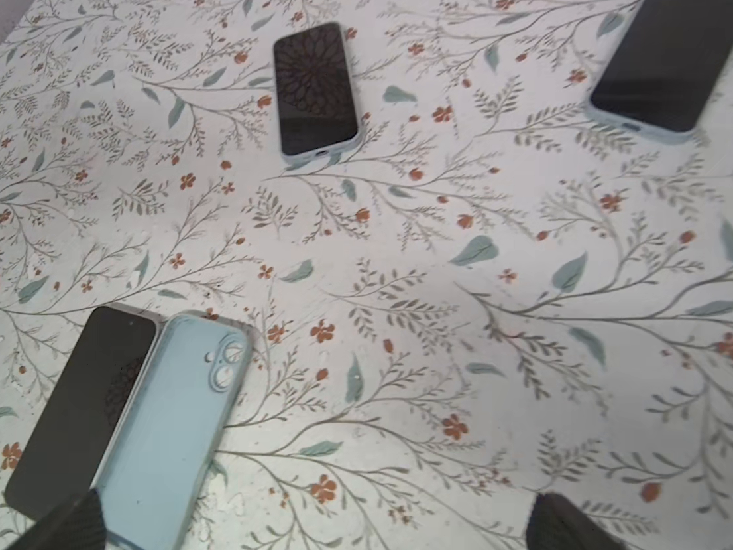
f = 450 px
<question>Is the phone at (83, 410) positioned less than 10cm from the arm's fingertips? Yes or no?</question>
<answer>No</answer>
